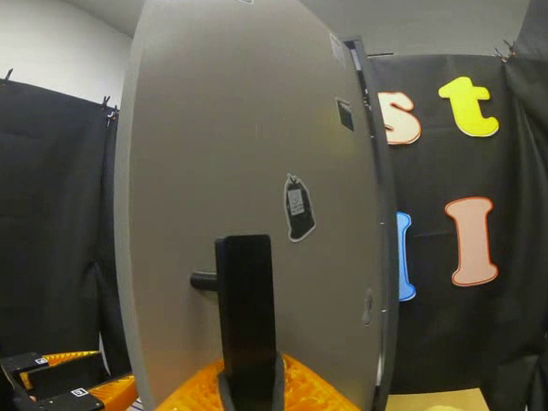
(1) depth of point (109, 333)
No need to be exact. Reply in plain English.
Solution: Point (109, 333) has a depth from the camera of 99 cm.
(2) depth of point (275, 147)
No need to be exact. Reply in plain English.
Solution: Point (275, 147) has a depth from the camera of 19 cm.
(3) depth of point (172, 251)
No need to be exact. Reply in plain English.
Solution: Point (172, 251) has a depth from the camera of 12 cm.
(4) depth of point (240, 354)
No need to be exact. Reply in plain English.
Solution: Point (240, 354) has a depth from the camera of 10 cm.
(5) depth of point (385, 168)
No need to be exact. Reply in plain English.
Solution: Point (385, 168) has a depth from the camera of 38 cm.
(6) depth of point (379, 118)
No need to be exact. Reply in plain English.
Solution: Point (379, 118) has a depth from the camera of 39 cm.
